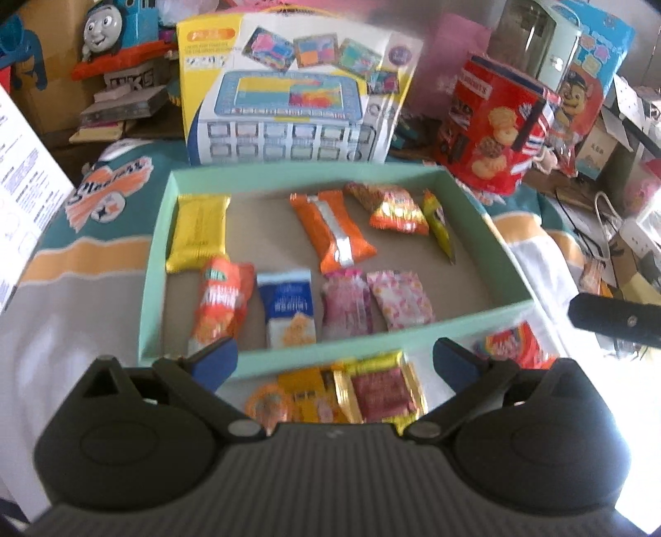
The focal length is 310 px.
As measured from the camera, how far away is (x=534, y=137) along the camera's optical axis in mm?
399

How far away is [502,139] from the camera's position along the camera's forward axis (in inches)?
16.27

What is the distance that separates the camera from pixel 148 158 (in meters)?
0.42

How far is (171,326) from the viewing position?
26.5 cm

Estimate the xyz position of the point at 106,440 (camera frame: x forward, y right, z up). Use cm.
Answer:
(4.3, -4.8, -3.7)

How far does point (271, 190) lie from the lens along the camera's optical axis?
0.39 metres

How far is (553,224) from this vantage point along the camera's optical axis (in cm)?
49.8

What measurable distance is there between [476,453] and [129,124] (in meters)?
0.67

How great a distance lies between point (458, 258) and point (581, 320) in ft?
0.88

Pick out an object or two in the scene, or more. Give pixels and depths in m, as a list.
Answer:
- green tray [153,264]: 0.253 m

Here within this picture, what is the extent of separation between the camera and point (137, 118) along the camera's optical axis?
1.557 feet

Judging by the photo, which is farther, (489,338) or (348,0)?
(348,0)

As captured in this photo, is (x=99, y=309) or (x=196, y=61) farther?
(x=196, y=61)

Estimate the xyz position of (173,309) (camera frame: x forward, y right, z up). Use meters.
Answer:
(0.277, -0.161, -0.045)

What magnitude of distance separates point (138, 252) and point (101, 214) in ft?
0.33

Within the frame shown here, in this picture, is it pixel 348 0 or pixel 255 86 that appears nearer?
pixel 255 86

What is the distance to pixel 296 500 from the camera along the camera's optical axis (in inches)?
1.60

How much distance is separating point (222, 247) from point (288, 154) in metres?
0.21
